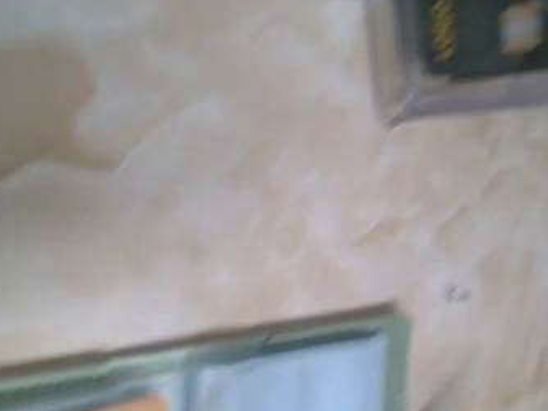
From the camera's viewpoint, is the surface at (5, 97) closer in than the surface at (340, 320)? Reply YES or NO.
YES
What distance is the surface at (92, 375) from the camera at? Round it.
14 cm
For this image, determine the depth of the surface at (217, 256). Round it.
16 cm
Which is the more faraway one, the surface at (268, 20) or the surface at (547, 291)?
The surface at (547, 291)
